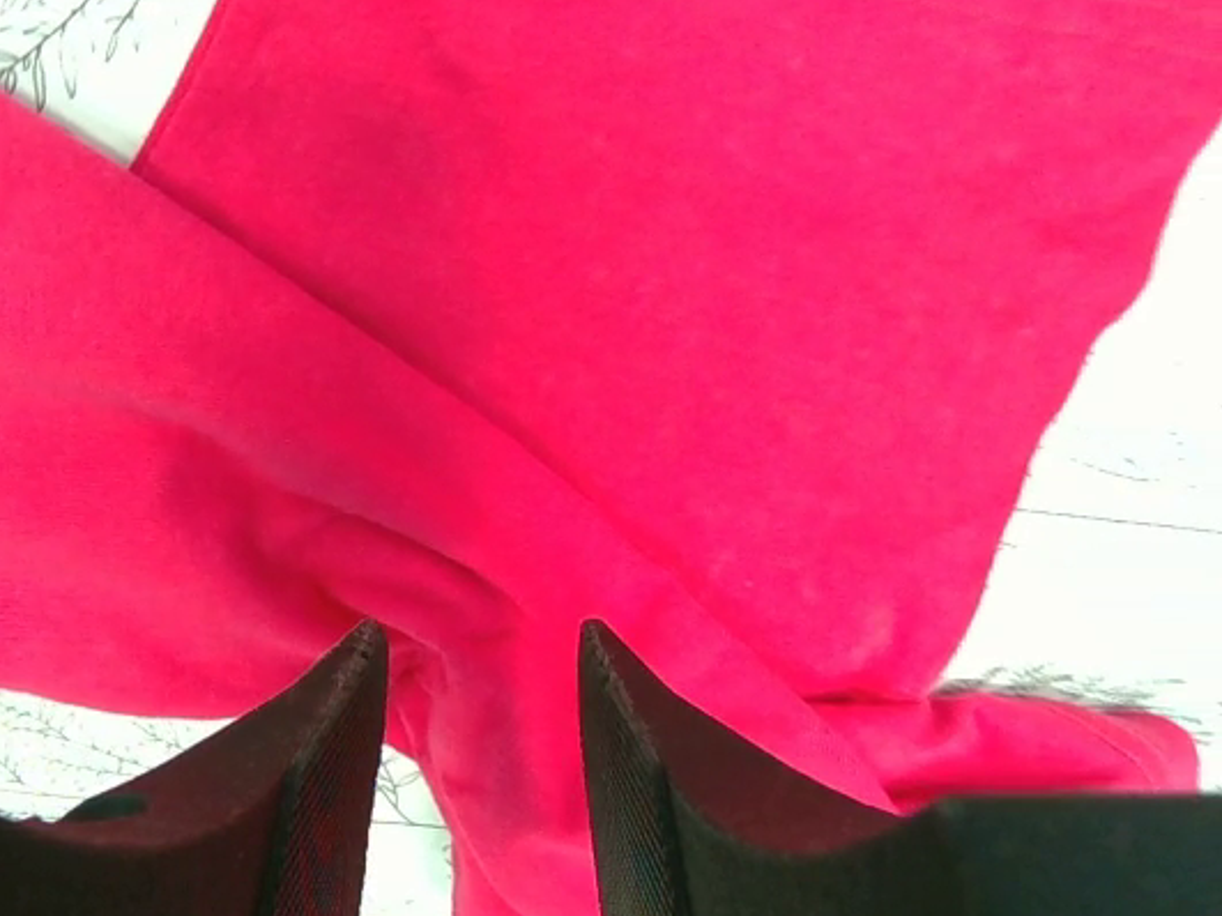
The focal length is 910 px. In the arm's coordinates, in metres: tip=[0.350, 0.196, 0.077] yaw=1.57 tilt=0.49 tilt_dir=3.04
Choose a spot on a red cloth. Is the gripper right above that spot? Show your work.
Red cloth: pixel (663, 300)
Where the gripper would land: (472, 537)
Offset right in the image ≈ 0.041 m
Offset up in the image ≈ 0.046 m
Image right, in the arm's axes = (cos(yaw), sin(yaw)) = (cos(1.57), sin(1.57)) = (0.001, 1.000)
Image up, in the arm's axes = (-sin(yaw), cos(yaw)) = (-1.000, 0.001)
Move = offset right × image right + offset up × image up = 0.041 × (0.001, 1.000) + 0.046 × (-1.000, 0.001) = (-0.046, 0.041) m
Target = tip + move = (0.350, 0.196) + (-0.046, 0.041) = (0.304, 0.237) m
Length of the move = √((-0.046)² + 0.041²) = 0.062 m
Lined up (within 0.02 m)? 0.062 ≥ 0.02, so no
